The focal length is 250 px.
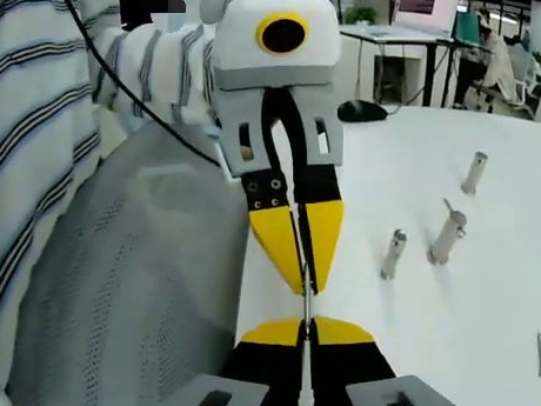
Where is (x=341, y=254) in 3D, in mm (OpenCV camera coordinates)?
(76, 56, 254)

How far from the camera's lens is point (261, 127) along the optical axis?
142mm

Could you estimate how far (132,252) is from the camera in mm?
202

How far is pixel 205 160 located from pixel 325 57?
0.717ft

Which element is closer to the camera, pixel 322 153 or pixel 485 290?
pixel 322 153

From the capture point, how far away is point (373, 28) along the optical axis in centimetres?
63.4

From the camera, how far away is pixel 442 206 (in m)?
0.272

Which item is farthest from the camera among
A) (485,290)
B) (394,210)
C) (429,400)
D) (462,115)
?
(462,115)

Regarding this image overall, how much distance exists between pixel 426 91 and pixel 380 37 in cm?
40.7

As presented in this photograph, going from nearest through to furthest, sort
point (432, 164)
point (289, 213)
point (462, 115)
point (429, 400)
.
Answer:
point (429, 400) < point (289, 213) < point (432, 164) < point (462, 115)

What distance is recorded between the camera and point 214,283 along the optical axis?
252 mm

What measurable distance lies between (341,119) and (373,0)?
4720 millimetres

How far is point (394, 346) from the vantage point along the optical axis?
17.1 centimetres

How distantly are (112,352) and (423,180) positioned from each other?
421mm

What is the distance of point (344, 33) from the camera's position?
2.112 ft

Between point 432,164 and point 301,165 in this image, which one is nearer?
point 301,165

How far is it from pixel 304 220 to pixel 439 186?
284 mm

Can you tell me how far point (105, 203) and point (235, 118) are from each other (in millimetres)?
151

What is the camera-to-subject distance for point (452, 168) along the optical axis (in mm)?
323

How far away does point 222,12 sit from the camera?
0.115 meters

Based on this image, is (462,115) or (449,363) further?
(462,115)

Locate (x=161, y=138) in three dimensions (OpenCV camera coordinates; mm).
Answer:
(-129, -75, 266)

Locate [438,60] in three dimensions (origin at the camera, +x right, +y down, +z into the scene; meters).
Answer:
(1.276, -1.152, 1.392)
